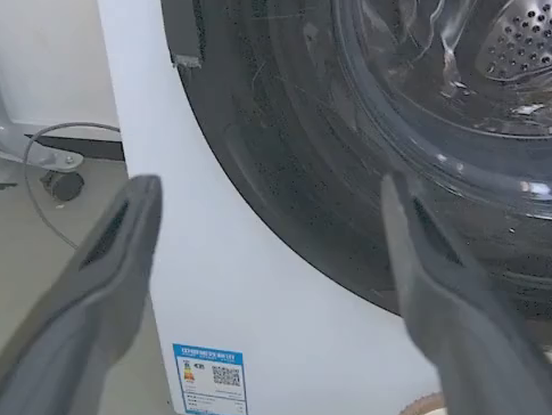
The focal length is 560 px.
Pixel (214, 233) further away than the washing machine door at (254, 47)?
(A) Yes (B) No
Answer:
A
Pixel (544, 153) further away than pixel (289, 330)?
(A) Yes (B) No
Answer:
B
Pixel (203, 184) further away than pixel (263, 7)?
(A) No (B) Yes
Answer:
B
What's the camera depth reading for pixel (279, 119)?
(A) 0.362 m (B) 0.755 m
Answer:
A
